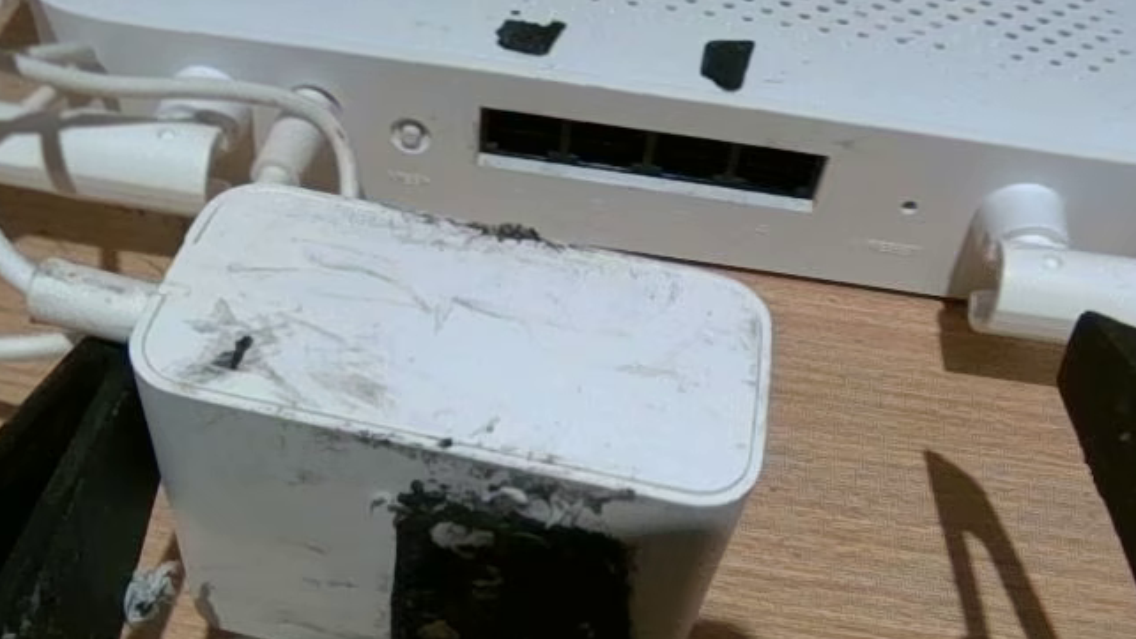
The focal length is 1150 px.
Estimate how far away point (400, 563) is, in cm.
10.2
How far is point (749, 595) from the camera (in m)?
0.16
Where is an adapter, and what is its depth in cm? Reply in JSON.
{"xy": [457, 434], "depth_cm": 8.8}
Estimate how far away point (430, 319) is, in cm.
9.4
